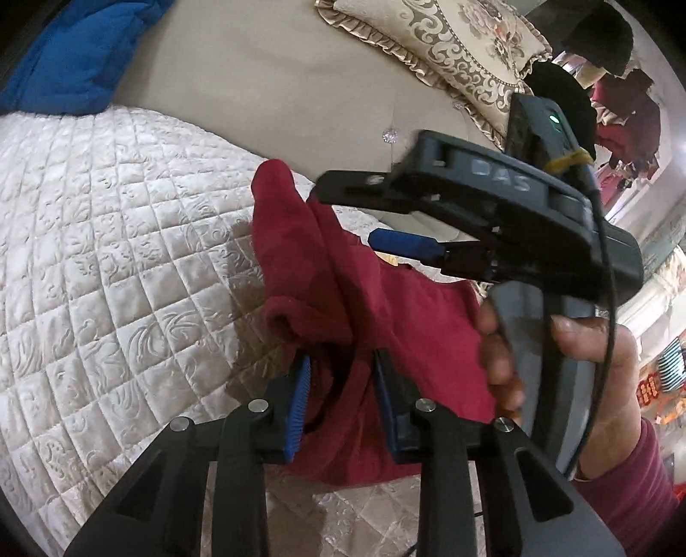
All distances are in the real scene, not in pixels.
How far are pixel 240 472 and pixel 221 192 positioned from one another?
0.889 feet

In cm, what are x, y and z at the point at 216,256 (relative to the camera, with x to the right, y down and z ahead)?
(-10.8, -2.7, 20.6)

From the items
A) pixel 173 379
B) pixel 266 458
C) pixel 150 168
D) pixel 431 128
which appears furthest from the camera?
pixel 431 128

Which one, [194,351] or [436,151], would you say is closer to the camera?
[436,151]

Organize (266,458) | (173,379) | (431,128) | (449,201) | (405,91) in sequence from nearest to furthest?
(266,458) → (449,201) → (173,379) → (405,91) → (431,128)

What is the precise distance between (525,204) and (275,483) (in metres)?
0.194

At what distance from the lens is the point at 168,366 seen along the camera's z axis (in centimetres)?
13.5

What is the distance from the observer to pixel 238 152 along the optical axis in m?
0.325

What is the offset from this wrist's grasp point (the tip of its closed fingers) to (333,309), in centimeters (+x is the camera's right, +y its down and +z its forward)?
(-0.5, -2.4, 0.5)

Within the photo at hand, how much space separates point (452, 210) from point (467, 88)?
0.377 meters

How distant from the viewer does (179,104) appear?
11.22 inches

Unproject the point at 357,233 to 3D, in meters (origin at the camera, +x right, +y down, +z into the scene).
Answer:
(0.020, -0.074, 0.360)

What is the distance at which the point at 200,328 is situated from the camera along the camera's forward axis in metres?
0.163

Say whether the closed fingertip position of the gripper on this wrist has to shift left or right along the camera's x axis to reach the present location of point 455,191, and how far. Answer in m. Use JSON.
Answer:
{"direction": "right", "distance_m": 0.040}

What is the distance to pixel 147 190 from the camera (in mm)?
190

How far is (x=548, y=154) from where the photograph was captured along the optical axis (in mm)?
87

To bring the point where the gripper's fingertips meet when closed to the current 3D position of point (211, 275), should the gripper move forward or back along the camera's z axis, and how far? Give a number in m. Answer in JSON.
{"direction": "forward", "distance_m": 0.062}

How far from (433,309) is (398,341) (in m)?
0.092

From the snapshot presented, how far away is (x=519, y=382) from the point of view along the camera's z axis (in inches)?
3.98

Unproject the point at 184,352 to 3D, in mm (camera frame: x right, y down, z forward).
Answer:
(-104, 43, 147)

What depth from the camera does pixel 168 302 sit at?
0.158m

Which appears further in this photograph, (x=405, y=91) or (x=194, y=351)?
(x=405, y=91)

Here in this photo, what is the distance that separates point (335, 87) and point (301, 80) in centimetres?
5.1

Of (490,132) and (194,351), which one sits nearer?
(194,351)

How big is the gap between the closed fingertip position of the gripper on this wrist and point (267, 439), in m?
0.069

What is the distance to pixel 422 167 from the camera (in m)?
0.080

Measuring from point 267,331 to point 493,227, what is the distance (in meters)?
0.169
